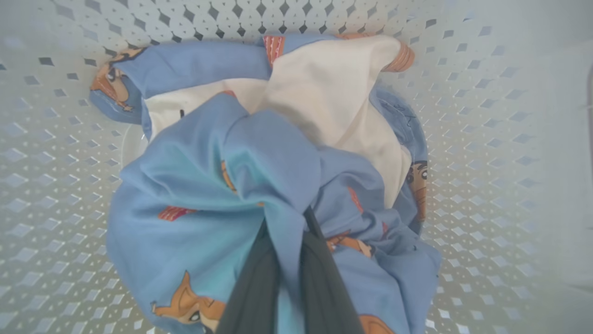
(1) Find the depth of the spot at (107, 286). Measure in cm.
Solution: 14.7 centimetres
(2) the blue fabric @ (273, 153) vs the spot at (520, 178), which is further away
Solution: the spot at (520, 178)
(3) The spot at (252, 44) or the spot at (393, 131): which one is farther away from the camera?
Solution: the spot at (393, 131)
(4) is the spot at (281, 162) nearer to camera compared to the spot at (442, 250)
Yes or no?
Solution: yes
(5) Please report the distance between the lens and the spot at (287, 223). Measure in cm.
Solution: 7.3 centimetres
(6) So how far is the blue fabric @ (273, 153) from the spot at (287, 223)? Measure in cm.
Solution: 2.4 centimetres
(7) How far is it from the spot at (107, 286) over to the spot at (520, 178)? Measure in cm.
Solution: 26.4 centimetres
